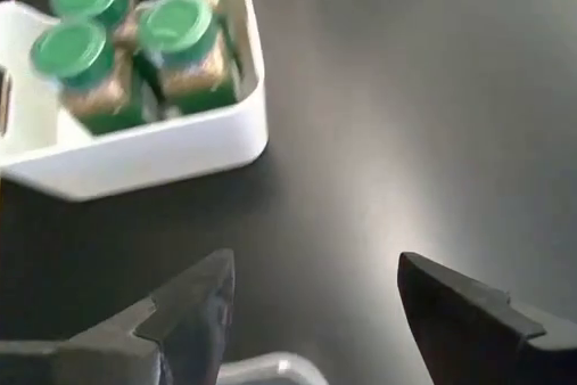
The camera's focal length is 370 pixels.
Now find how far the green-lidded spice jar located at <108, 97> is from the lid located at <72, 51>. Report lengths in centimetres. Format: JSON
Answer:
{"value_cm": 3.0}
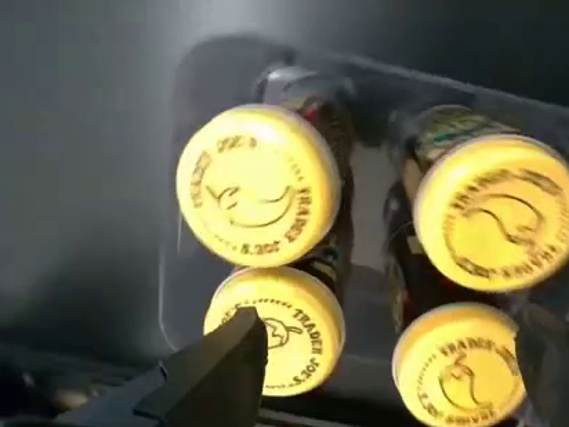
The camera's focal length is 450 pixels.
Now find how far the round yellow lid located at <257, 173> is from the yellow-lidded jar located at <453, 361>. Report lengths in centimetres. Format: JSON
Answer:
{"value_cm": 9.2}
